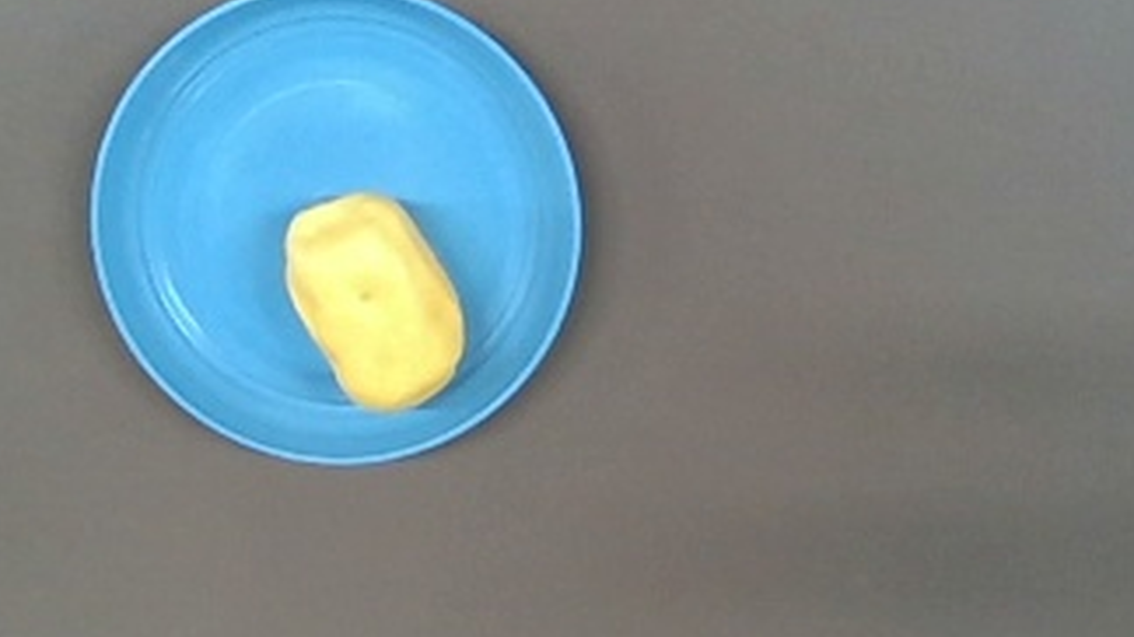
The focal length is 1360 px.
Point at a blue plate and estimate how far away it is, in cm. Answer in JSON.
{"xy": [309, 92], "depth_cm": 55.5}
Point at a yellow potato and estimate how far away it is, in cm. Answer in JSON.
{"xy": [372, 292], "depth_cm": 52.9}
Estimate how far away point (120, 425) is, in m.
0.591
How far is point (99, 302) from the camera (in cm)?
57.9
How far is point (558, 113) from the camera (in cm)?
56.0
